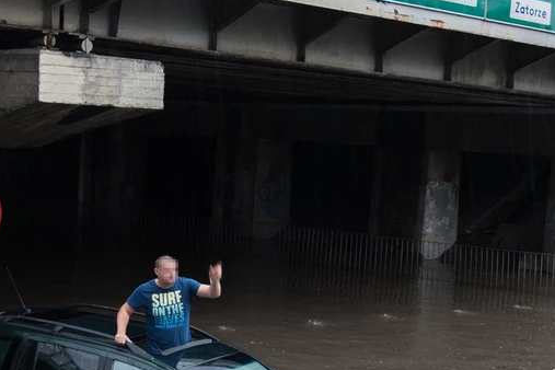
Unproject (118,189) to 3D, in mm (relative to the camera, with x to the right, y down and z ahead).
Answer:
(-5311, 166, 33290)

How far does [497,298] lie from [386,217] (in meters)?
7.86

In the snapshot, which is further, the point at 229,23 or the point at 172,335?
the point at 229,23

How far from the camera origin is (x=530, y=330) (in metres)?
16.3

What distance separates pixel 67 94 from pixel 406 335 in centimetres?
637

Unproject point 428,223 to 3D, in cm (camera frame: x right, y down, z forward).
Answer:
(403, 104, 2651)

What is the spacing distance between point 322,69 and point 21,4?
5308 mm

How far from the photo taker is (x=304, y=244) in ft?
92.7

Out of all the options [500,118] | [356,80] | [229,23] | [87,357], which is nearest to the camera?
[87,357]

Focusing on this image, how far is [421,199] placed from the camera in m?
26.4

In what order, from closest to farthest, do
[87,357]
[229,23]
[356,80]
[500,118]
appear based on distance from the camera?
1. [87,357]
2. [229,23]
3. [356,80]
4. [500,118]

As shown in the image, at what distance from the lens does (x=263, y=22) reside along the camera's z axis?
14.8 metres

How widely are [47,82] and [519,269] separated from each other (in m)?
15.4

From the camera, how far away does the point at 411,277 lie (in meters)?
22.7

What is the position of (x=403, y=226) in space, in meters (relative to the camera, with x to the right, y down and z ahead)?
(3.44, 1.12, 27.17)

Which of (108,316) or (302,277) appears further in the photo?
(302,277)

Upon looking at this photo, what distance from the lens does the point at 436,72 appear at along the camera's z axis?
17.4m

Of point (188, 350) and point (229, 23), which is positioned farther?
point (229, 23)

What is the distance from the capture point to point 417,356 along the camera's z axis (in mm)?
13581

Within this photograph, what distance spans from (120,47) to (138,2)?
1458 mm

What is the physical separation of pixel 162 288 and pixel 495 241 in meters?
20.4

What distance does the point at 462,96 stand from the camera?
2150 cm

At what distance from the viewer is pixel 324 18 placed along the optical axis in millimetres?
14949
